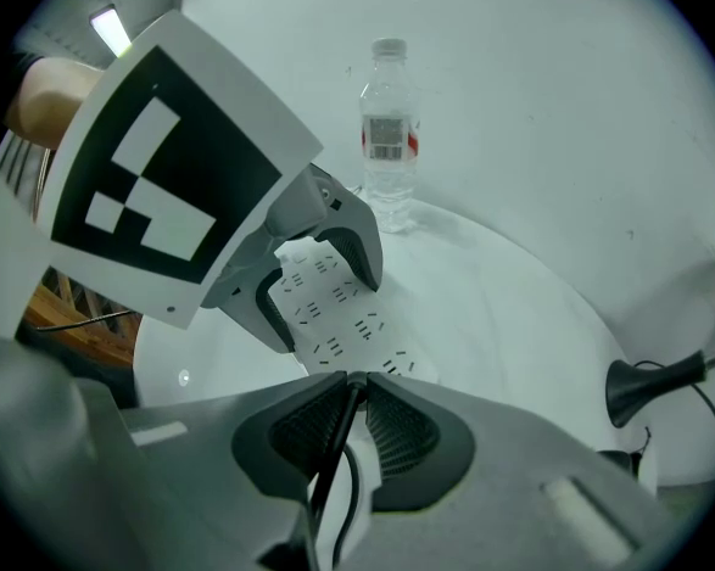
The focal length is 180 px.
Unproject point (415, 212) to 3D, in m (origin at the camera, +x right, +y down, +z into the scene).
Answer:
(0.099, -0.124, 0.292)

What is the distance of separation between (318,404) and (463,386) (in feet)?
0.499

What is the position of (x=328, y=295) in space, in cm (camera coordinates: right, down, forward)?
(-3.0, 1.0, 18.5)

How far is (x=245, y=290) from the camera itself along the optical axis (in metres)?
0.122

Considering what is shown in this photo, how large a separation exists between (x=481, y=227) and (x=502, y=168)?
0.099 meters

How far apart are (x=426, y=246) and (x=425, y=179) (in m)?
0.147

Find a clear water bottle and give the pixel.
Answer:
[387, 133]

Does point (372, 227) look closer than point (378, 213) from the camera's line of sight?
Yes

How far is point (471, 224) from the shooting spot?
26.6cm

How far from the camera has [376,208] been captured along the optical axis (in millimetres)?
238

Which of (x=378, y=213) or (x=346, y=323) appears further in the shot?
(x=378, y=213)

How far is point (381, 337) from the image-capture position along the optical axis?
0.516 feet

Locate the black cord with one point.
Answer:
[327, 480]

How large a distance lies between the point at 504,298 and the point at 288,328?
0.815 feet

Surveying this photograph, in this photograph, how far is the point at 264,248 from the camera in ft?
0.353

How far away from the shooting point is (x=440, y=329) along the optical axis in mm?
180

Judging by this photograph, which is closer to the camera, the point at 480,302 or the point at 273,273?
the point at 273,273

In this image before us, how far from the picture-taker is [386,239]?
0.851ft

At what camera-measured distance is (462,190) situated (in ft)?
0.841
